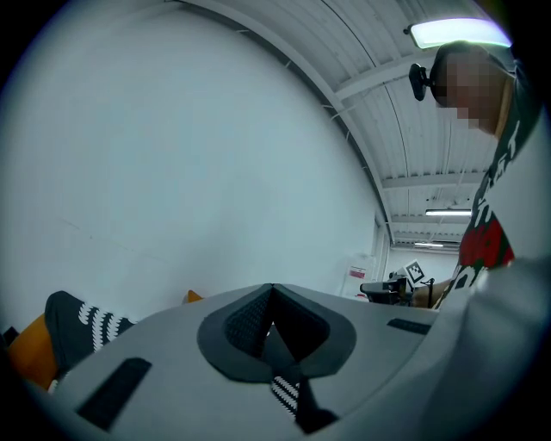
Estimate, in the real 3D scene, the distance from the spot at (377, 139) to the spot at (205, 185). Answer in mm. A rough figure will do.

1999 mm

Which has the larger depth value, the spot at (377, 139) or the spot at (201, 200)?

the spot at (377, 139)

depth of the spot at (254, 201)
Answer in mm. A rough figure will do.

600 mm

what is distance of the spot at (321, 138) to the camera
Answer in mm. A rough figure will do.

975 mm

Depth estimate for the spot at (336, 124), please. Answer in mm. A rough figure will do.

1190 mm

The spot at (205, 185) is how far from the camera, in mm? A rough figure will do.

462 mm

